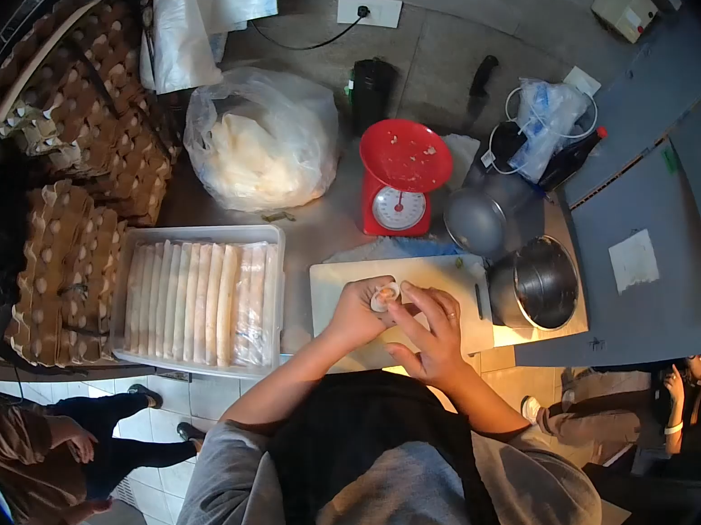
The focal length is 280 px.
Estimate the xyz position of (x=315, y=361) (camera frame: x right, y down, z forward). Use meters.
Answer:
(-0.041, 0.117, 0.314)

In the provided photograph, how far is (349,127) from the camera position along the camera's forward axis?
652mm

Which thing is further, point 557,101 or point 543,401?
point 543,401

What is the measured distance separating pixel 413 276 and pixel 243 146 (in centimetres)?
44.2

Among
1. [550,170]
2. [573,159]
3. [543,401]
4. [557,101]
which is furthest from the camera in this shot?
[543,401]

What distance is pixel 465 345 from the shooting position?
524mm

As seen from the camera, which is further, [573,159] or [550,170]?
[550,170]

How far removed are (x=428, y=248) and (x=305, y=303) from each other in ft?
0.924

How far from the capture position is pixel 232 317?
0.453 m

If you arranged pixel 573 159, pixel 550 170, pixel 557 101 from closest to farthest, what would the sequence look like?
pixel 557 101
pixel 573 159
pixel 550 170

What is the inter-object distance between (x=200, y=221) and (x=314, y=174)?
315 millimetres

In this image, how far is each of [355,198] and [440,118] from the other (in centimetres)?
35.1

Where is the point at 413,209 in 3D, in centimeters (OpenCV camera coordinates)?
(12.9, -10.8, 55.2)

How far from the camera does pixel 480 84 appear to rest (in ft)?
1.708

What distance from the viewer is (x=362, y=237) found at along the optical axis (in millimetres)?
577

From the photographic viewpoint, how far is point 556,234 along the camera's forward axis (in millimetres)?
626

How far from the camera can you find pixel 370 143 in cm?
46.1

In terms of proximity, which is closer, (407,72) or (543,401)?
(407,72)

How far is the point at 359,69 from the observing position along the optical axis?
492 millimetres

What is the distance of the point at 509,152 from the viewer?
602 millimetres

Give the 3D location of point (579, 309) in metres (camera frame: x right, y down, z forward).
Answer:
(0.634, 0.127, 0.564)

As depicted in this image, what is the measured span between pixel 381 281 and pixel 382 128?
1.042ft

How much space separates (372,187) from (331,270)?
0.589ft
